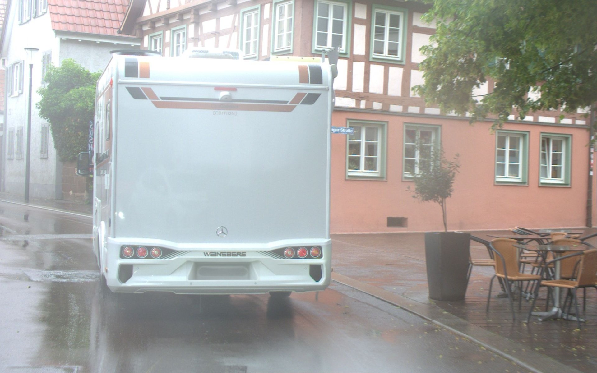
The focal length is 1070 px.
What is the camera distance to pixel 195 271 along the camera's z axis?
10185 mm

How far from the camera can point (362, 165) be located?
23.7m

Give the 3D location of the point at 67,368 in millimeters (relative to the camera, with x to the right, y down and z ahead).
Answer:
(-1726, 1394, 8030)

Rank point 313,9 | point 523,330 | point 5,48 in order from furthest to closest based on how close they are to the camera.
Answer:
point 5,48, point 313,9, point 523,330

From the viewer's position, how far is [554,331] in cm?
994

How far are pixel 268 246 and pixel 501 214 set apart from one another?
15848 millimetres

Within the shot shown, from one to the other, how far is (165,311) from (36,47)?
3263 cm

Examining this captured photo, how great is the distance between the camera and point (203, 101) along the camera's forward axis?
1022 centimetres

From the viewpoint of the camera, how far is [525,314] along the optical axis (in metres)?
11.0

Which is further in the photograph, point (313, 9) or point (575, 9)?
point (313, 9)

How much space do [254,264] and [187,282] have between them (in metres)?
0.67

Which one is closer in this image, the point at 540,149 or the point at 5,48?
the point at 540,149

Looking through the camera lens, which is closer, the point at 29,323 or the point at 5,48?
the point at 29,323

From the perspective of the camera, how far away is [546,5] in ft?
38.1

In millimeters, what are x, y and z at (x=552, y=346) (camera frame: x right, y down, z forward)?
(2232, 1414, 9278)

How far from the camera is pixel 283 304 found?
10311mm

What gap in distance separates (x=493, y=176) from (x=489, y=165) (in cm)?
26

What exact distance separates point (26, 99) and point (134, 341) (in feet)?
110

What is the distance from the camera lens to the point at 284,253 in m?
10.3

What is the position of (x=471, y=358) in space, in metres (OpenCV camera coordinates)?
(1.42, 1.42, 8.63)

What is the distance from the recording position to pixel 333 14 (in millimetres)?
25832

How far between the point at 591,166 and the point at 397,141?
606 cm

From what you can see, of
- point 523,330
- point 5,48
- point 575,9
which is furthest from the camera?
point 5,48
